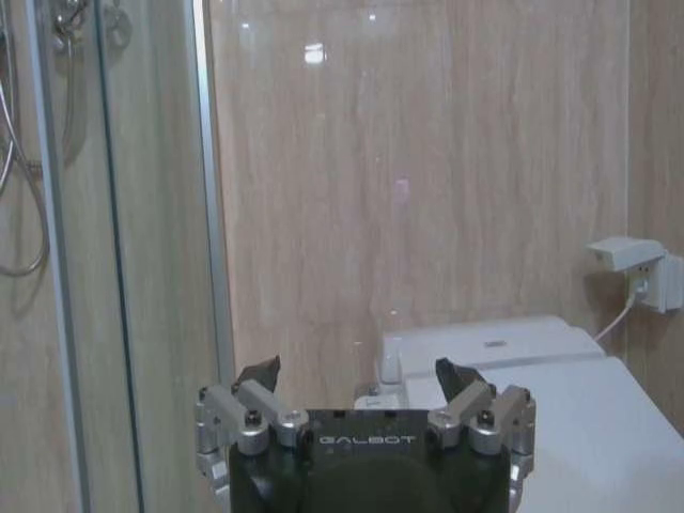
Compute the depth of pixel 621,462 in camera coordinates. Use m. Just the number.
0.429
what is distance of pixel 415,379 to the camera
Use m. Just the number.
0.577
I'm checking: pixel 137,20 further than 1 m from the camera? True or false?
false
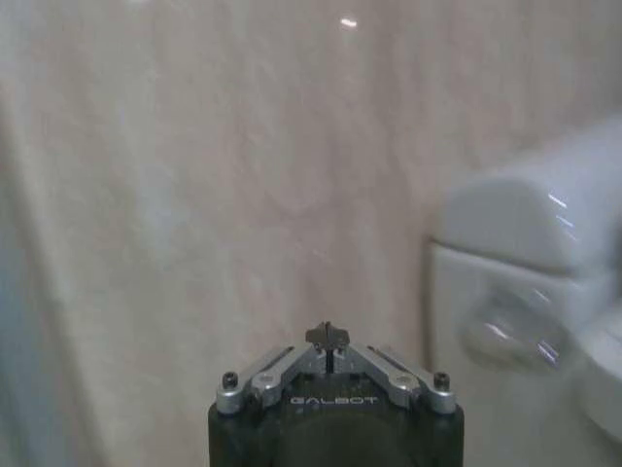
Compute the depth of pixel 67,367 in camera coordinates. Use m. Just the number.
0.233
what is distance of pixel 115,207 to the camera
Use m. Just the number.
0.243
I'm checking: pixel 115,143 further than 0.1 m from the camera? True or false?
true
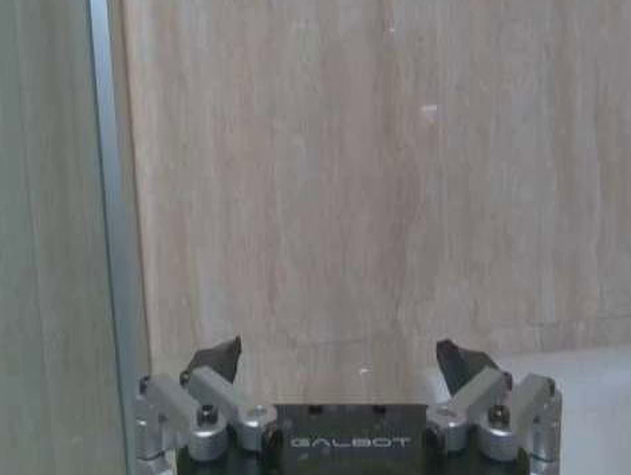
Compute the depth of pixel 282,235 in camera coordinates. Use m. Just the number.
0.592
what is distance of pixel 83,267 to the camera
Use m. Just the number.
0.569
I'm checking: pixel 348,22 further than 0.33 m from the camera? True or false?
true
